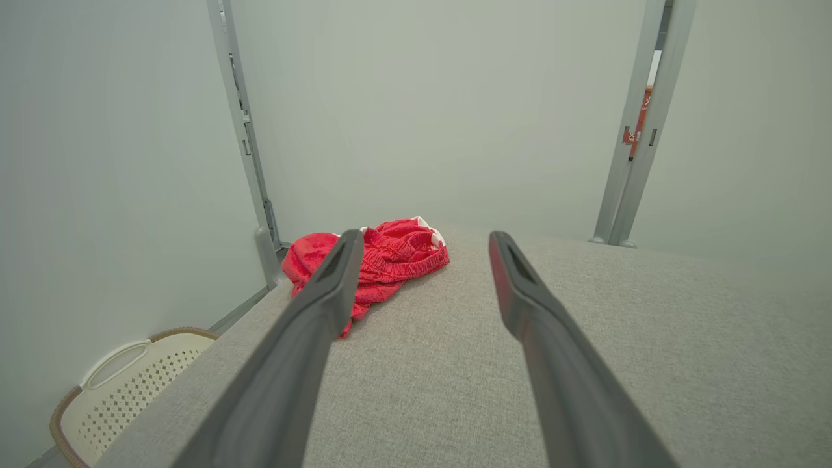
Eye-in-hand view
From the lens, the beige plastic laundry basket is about five hundred seven millimetres away.
